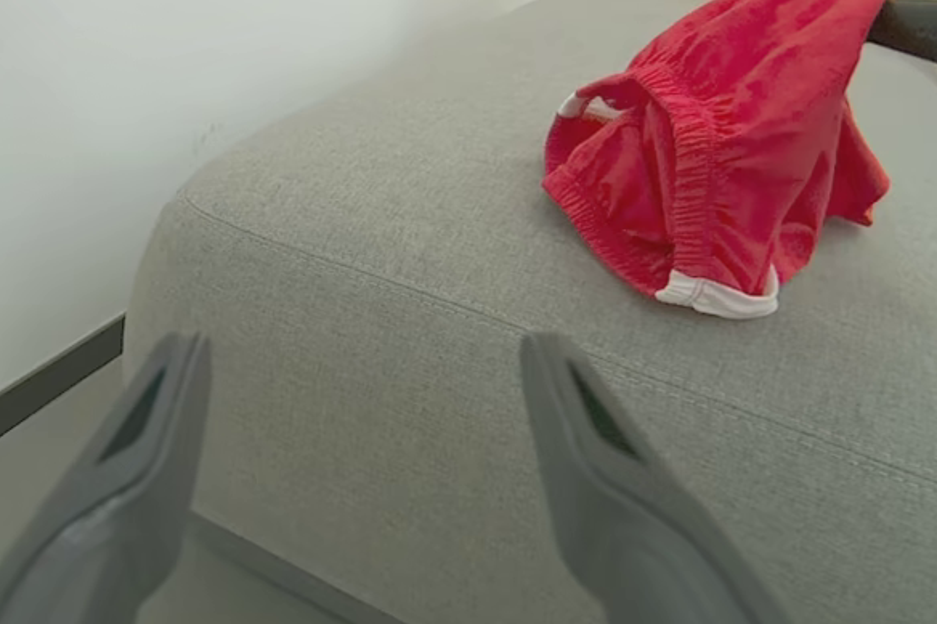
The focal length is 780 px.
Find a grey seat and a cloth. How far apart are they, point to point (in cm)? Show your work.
Grey seat: pixel (863, 421), depth ≈ 36.2 cm
Cloth: pixel (706, 148), depth ≈ 35.3 cm
Difference in the image plane ≈ 15.0 cm
Depth difference = 36.2 - 35.3 = 0.9 cm
Total distance = √(difference in the image plane² + depth difference²) = √(15.0² + 0.9²) = 15.0 cm
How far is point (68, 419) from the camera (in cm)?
80.2
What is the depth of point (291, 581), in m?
0.576
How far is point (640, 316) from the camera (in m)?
0.403
